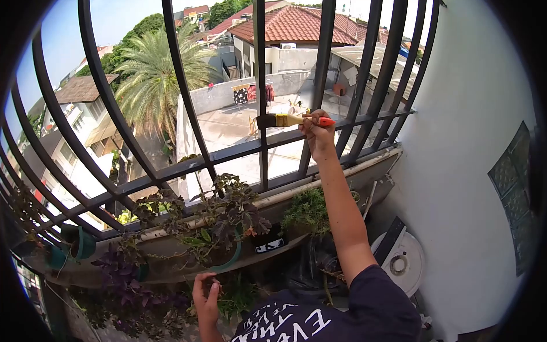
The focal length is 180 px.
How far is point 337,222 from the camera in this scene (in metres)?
0.376

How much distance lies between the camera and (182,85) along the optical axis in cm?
27.9

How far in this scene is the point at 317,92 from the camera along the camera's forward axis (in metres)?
0.427

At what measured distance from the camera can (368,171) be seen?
870 millimetres

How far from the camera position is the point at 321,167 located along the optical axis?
15.98 inches

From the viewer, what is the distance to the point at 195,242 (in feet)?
1.546

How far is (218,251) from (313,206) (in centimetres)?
42.2

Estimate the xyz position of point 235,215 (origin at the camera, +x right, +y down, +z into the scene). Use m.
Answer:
(-0.067, 0.080, 0.304)

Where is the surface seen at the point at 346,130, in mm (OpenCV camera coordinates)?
(273, -152, 614)

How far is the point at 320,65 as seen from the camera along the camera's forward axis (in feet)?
1.224

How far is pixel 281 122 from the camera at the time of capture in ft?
1.364

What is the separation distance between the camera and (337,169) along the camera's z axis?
379 millimetres

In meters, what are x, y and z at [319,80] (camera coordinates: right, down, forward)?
(0.117, -0.232, 0.400)

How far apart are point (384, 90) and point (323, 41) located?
0.328 m

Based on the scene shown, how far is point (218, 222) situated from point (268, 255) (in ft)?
2.346
